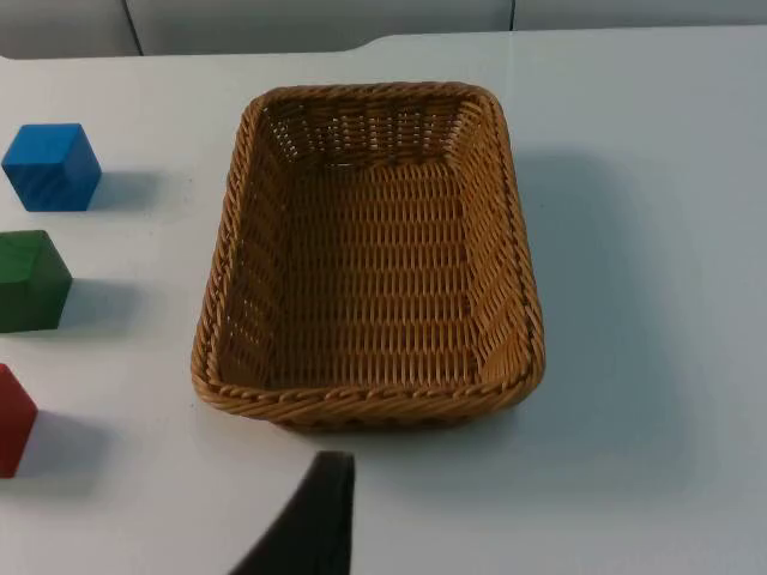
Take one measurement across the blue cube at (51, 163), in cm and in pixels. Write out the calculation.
True size: about 6.9 cm
Opposite edges: (51, 125), (51, 211)
Size in the image = 211 - 125 = 86 px
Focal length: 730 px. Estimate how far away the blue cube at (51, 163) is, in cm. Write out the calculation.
Distance from the camera = focal length * true size / size in the image = 730 * 6.9 / 86 = 58.6 cm
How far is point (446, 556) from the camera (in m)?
0.40
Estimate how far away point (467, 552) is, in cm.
40.1
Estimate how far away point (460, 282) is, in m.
0.53
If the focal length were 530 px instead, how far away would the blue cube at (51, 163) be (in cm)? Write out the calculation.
Distance from the camera = focal length * true size / size in the image = 530 * 6.9 / 86 = 42.5 cm
